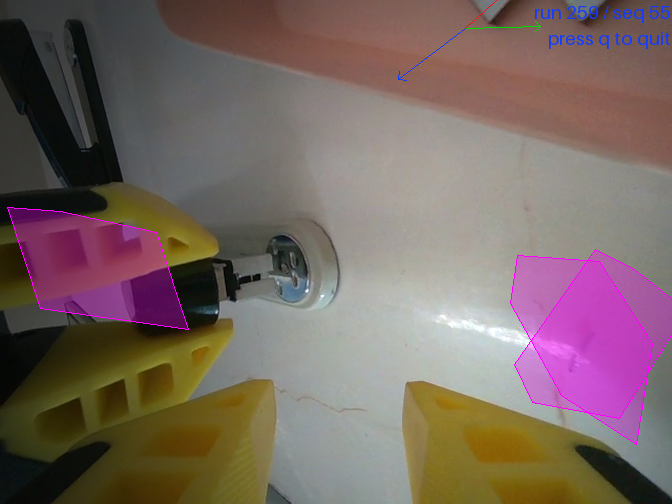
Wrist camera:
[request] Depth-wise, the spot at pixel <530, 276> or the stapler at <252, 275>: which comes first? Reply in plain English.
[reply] The spot at pixel <530, 276> is closer to the camera.
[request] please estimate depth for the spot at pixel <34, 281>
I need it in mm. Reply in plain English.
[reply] 100 millimetres.
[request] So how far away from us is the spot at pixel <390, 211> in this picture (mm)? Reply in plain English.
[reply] Depth: 133 millimetres.
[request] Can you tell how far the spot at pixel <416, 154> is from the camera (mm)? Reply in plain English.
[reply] Estimated at 122 millimetres.
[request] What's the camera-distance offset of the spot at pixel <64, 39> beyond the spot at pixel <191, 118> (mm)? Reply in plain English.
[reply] Estimated 120 millimetres.
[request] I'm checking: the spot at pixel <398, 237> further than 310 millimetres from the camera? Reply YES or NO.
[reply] NO
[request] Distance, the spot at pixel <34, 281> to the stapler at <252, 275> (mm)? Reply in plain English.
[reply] About 74 millimetres apart.
